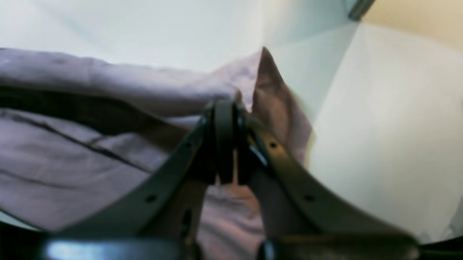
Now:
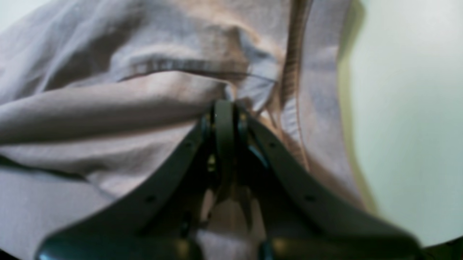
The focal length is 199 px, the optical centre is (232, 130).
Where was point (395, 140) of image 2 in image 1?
hidden
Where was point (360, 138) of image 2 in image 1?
hidden
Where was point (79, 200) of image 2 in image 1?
hidden
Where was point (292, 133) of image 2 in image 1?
hidden
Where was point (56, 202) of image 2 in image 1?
hidden
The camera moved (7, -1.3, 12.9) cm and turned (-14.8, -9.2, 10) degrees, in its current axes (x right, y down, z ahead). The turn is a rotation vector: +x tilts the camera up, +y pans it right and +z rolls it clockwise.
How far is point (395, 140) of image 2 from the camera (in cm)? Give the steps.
Match in image 1: hidden, so can't triangulate
Depth by eye ≈ 11.0 cm
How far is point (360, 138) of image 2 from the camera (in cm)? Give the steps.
Match in image 1: hidden, so can't triangulate
Depth by eye ≈ 11.3 cm
